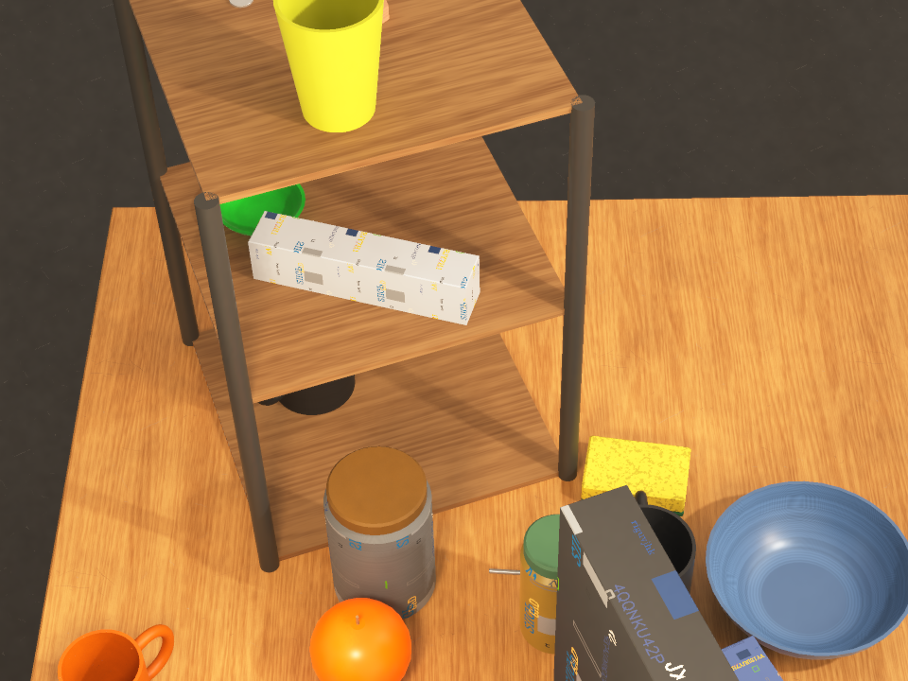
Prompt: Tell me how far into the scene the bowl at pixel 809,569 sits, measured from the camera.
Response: 5.2 ft.

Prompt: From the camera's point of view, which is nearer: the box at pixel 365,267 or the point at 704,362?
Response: The box at pixel 365,267.

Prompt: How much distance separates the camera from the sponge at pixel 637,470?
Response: 5.3 ft.

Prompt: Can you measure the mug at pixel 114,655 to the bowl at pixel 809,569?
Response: 2.0 ft.

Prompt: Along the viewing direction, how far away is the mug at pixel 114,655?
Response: 4.9 ft.

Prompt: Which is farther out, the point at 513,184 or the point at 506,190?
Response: The point at 513,184.

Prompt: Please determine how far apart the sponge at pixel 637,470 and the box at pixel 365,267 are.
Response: 1.1 ft.

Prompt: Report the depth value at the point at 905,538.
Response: 5.1 ft.

